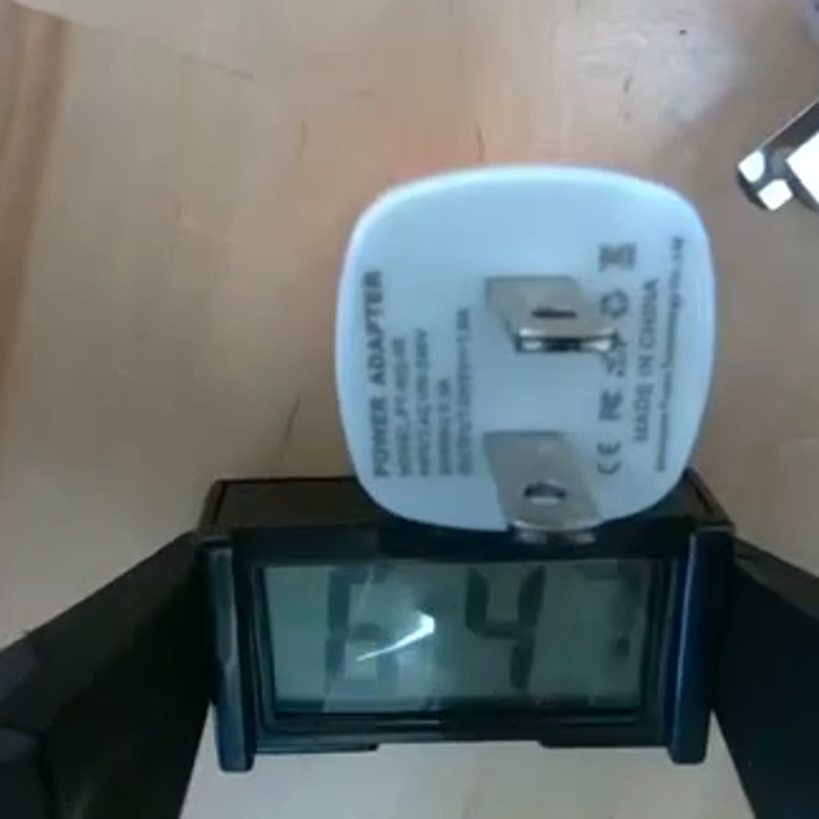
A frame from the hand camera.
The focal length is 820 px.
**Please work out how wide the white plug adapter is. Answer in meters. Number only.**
0.030

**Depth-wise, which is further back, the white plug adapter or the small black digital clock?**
small black digital clock

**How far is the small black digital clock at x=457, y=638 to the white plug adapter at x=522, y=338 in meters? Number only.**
0.045

